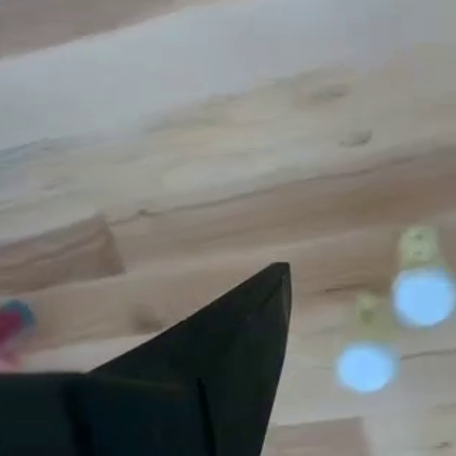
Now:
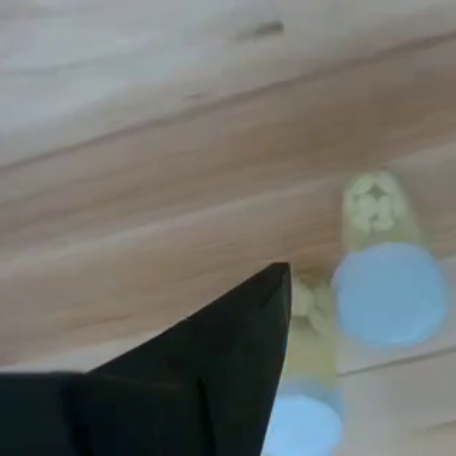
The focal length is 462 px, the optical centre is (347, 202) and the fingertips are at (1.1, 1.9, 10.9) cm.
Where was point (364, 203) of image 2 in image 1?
[413, 242]
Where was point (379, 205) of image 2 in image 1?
[423, 245]
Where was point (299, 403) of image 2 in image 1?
[366, 353]
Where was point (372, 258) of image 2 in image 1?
[415, 276]
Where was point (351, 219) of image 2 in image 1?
[403, 251]
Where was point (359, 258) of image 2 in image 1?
[407, 275]
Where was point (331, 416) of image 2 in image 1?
[385, 362]
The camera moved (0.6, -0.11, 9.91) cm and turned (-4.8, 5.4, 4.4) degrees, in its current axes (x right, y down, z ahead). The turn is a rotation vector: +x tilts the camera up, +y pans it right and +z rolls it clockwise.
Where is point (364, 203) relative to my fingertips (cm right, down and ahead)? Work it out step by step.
In image 1: (413, 242)
Lens distortion: small
Without the rotation = (413, 242) rotated by (4.8, -5.4, -4.4) degrees = (370, 200)
Parallax in x = 370 - 364 = 6 px, too small to triangulate
Depth ~ 13.9 cm
Right of the camera = (x - centre x) * depth / focal length = (364 - 347) * 13.9 / 462 = 0.5 cm
Down from the camera = (y - centre y) * depth / focal length = (203 - 202) * 13.9 / 462 = 0.0 cm
Offset = (right, down, depth) - fingertips = (0.5, 0.0, 13.9) - (1.1, 1.9, 10.9) = (-0.6, -1.9, 3.0) cm
Between the fingers? no
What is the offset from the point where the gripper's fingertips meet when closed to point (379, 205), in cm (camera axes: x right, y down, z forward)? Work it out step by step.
In image 1: (423, 245)
Lens distortion: small
Without the rotation = (423, 245) rotated by (4.8, -5.4, -4.4) degrees = (380, 202)
Parallax in y = 202 - 205 = -3 px, too small to triangulate
Depth ~ 13.5 cm
Right of the camera = (x - centre x) * depth / focal length = (379 - 347) * 13.5 / 462 = 0.9 cm
Down from the camera = (y - centre y) * depth / focal length = (205 - 202) * 13.5 / 462 = 0.1 cm
Offset = (right, down, depth) - fingertips = (0.9, 0.1, 13.5) - (1.1, 1.9, 10.9) = (-0.2, -1.8, 2.6) cm
Between the fingers? no
